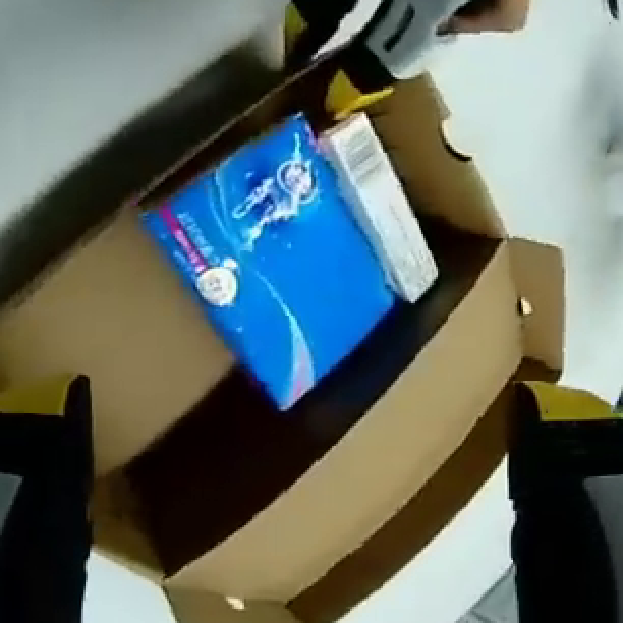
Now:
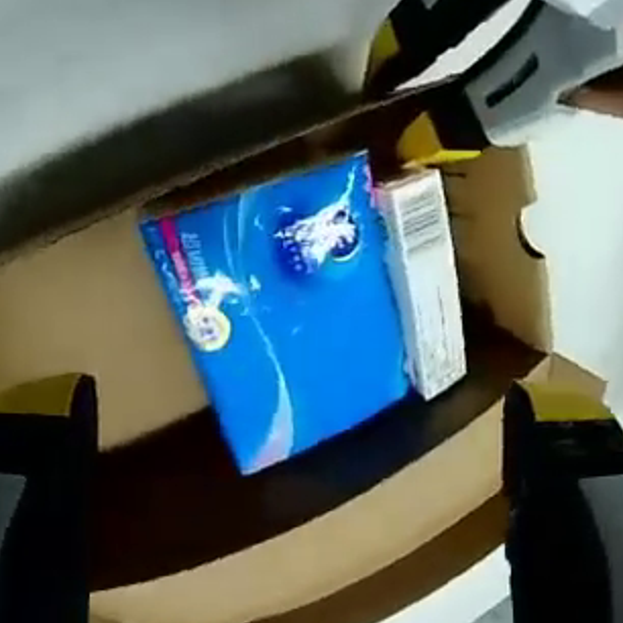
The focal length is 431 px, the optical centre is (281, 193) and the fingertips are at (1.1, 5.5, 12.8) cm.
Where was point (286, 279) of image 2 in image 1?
[269, 230]
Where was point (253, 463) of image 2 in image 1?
[288, 398]
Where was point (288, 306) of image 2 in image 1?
[278, 252]
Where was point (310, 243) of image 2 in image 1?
[279, 195]
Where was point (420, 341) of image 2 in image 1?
[390, 253]
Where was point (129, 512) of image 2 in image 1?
[198, 477]
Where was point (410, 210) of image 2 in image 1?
[349, 149]
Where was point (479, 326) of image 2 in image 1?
[437, 232]
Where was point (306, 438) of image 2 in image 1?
[325, 361]
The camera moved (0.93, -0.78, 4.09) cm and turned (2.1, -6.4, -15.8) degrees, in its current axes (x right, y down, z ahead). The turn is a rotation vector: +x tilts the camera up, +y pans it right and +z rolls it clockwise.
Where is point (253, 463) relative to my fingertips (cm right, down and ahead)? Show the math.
Match in image 1: (288, 398)
Lens distortion: too large to triangulate
Depth ≈ 17.5 cm
Right of the camera ≈ -1.3 cm
Down from the camera ≈ 12.8 cm
Offset = (right, down, depth) − fingertips = (-1.3, 12.8, 17.5) − (1.1, 5.5, 12.8) = (-2.4, 7.3, 4.7) cm
Is that point where the fingertips would close? no
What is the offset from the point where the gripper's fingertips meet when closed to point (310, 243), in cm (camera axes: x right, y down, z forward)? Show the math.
Match in image 1: (279, 195)
Lens distortion: small
Without the rotation = (279, 195) rotated by (-2.1, 6.4, 15.8) degrees = (324, 217)
Disparity in y = 217 − 243 = -26 px
Pixels from centre = 217 − 193 = 24 px
Depth = (focal length × move down − pixels from centre × move ahead) / disparity = (431 × (-0.78) − 24 × 4.09) / (-26) = (-336.18 − 98.16) / (-26) = -434.34 / (-26) = 16.7 cm
Right of the camera = (x − centre x) × depth / focal length = (310 − 281) × 16.7 / 431 = 1.1 cm
Down from the camera = (y − centre y) × depth / focal length = (243 − 193) × 16.7 / 431 = 1.9 cm
Offset = (right, down, depth) − fingertips = (1.1, 1.9, 16.7) − (1.1, 5.5, 12.8) = (0.0, -3.6, 3.9) cm
Is that point where the fingertips would close? no
